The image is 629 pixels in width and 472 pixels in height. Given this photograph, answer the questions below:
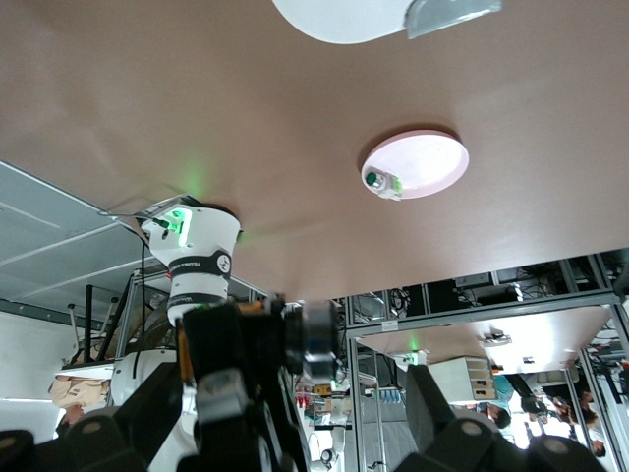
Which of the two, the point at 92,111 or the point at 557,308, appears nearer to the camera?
the point at 92,111

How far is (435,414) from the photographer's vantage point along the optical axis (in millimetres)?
116

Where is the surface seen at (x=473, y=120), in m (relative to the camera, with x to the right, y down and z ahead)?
(0.239, -0.184, 0.583)

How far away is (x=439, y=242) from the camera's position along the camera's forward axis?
97.2 cm

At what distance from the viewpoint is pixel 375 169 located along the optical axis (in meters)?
0.68

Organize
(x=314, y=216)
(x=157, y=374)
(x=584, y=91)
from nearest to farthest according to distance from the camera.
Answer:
(x=157, y=374) < (x=584, y=91) < (x=314, y=216)

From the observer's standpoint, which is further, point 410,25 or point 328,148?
point 328,148

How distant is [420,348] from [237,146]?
1985 millimetres

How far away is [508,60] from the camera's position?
19.16 inches

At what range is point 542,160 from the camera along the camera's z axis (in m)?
0.68

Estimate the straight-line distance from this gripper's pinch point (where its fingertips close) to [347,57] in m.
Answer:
0.43

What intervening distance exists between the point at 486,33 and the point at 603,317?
5.770 feet

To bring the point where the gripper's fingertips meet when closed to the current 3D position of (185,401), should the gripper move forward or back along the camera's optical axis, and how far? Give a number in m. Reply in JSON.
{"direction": "forward", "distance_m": 0.106}

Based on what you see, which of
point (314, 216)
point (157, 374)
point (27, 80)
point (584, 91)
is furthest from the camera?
point (314, 216)

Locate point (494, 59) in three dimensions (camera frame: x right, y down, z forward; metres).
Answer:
(0.227, -0.232, 0.485)

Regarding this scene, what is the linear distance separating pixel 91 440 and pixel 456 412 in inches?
4.32

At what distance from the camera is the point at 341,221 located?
86.2 centimetres

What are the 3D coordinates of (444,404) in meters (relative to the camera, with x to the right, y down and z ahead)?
(0.040, 0.052, 0.119)

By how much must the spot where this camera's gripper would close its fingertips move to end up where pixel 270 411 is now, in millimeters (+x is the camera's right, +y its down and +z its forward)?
(-8, 5, -16)

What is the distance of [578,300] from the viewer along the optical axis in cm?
156.9

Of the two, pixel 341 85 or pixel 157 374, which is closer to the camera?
pixel 157 374

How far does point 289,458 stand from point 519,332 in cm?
212.0

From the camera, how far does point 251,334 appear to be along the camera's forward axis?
0.506 ft

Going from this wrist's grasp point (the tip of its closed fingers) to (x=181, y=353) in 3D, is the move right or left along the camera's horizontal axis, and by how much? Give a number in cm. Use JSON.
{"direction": "left", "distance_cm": 4.4}

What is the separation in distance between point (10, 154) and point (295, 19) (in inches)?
23.61

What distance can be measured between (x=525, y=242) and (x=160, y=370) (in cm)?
103.3

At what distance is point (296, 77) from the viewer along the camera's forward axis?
502 millimetres
